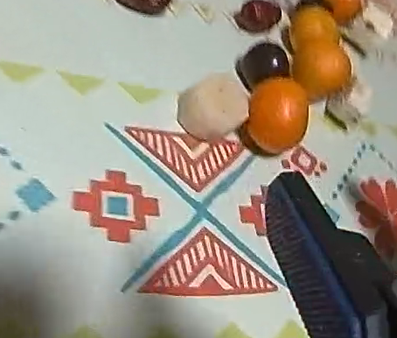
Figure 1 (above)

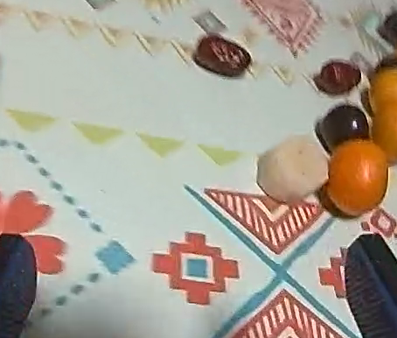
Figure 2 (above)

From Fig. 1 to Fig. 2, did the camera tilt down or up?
up
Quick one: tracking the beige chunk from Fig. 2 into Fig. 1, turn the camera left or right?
left
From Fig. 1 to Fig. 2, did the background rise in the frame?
no
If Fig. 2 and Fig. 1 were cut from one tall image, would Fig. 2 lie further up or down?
up
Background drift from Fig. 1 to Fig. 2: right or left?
right
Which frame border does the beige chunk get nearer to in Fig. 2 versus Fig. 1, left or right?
right
